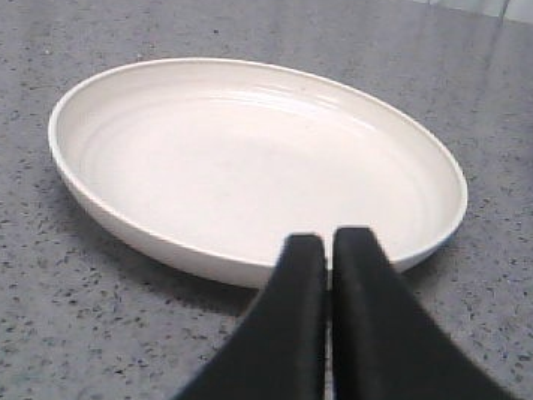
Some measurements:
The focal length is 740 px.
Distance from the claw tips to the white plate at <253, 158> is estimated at 261 millimeters.
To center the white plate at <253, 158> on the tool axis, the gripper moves 32 millimeters to the left and 99 millimeters down.
